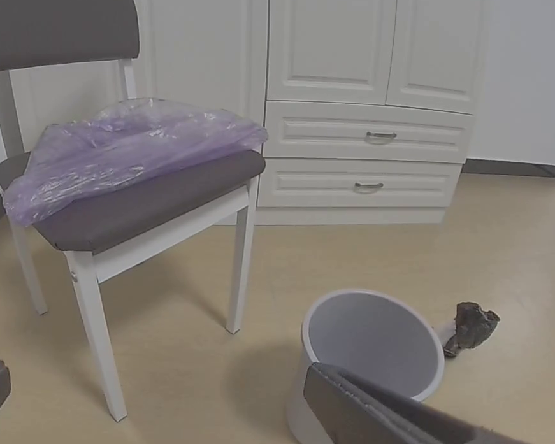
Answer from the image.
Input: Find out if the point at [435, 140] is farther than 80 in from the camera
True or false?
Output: False.
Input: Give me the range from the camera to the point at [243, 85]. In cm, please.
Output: 93.8 cm.
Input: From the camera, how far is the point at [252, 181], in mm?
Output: 593 mm.
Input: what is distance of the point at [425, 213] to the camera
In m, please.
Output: 1.355 m.
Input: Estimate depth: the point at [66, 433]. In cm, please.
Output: 46.6 cm.
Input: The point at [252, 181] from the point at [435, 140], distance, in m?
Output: 0.877 m.
